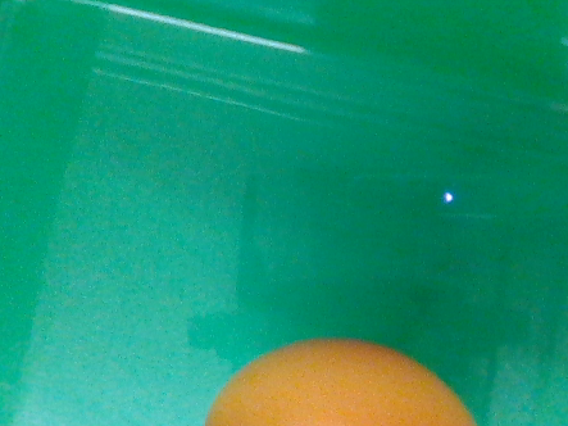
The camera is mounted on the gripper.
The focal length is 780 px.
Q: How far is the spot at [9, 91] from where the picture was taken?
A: Looks like 21.3 cm.
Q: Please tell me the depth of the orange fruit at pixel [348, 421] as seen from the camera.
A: About 12.9 cm from the camera.
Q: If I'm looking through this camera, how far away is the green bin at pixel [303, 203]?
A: 20.7 cm or so.
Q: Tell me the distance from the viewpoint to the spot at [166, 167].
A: 21.0 cm from the camera.
